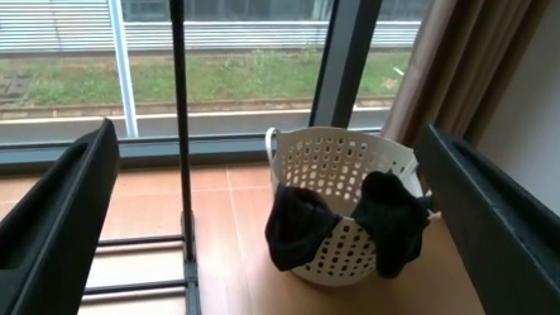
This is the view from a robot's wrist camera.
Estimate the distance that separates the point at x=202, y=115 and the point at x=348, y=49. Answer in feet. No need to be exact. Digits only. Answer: 2
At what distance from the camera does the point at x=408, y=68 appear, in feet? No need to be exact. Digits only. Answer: 4
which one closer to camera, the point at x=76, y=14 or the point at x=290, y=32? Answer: point at x=76, y=14
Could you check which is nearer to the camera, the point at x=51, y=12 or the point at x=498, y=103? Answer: point at x=51, y=12
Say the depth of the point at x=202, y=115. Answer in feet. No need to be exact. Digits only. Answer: 5
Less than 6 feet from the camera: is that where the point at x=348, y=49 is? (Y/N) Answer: Y
